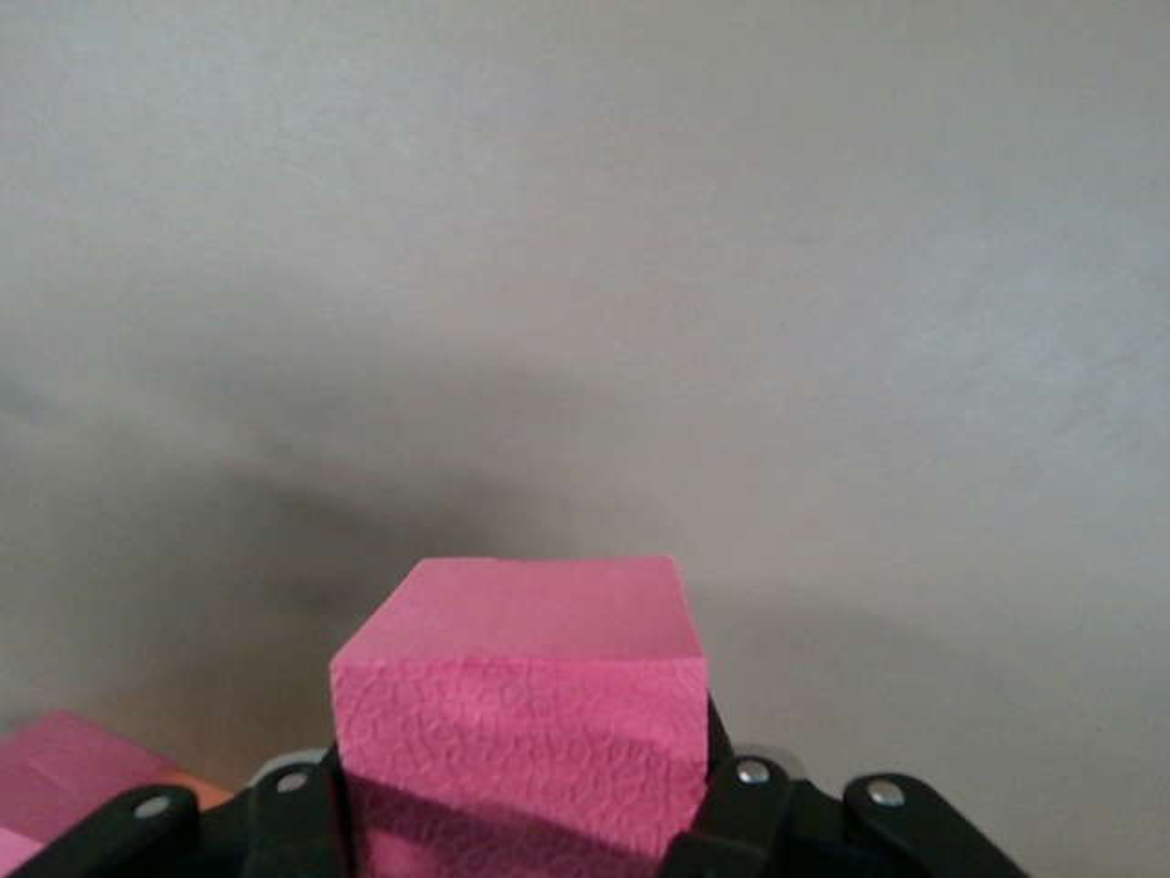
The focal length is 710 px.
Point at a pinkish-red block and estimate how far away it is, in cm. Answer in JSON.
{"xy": [521, 699], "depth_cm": 11.5}
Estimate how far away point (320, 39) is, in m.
0.26
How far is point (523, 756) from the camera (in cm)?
11.6
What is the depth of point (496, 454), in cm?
27.0
